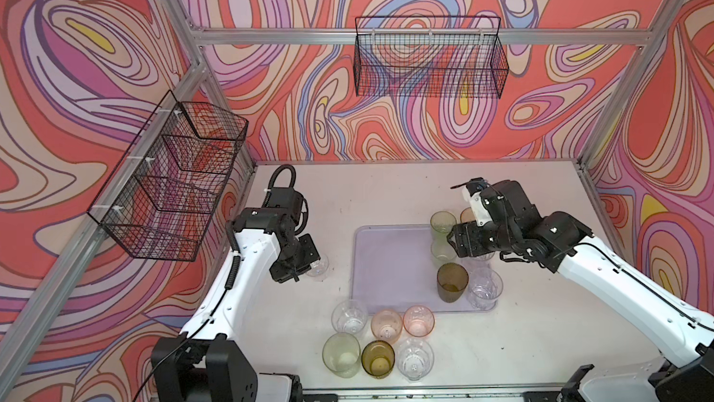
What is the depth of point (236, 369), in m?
0.418
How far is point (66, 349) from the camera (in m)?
0.585
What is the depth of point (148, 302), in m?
0.779
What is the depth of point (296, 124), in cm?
115.1
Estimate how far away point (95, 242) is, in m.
0.611
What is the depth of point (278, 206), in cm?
64.8
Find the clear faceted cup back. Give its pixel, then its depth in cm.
(487, 287), 92.0 cm
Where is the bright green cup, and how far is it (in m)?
(443, 221), 0.980 m
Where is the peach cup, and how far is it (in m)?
(387, 324), 0.862 m
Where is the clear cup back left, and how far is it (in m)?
(351, 315), 0.869 m
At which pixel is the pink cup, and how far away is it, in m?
(418, 320), 0.870 m
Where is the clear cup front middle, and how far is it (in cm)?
(416, 357), 82.4 cm
